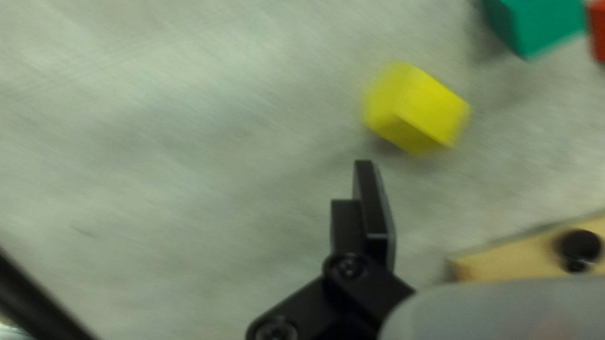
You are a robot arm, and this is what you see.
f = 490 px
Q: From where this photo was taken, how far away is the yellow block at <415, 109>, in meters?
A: About 0.248 m.
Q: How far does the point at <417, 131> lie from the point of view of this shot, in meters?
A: About 0.254 m.
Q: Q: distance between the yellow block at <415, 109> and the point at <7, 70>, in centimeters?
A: About 20.2 cm.
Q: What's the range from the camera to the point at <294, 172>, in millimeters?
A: About 309 mm.
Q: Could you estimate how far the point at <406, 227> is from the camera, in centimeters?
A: About 35.8 cm.
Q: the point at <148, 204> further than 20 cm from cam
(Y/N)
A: Y.
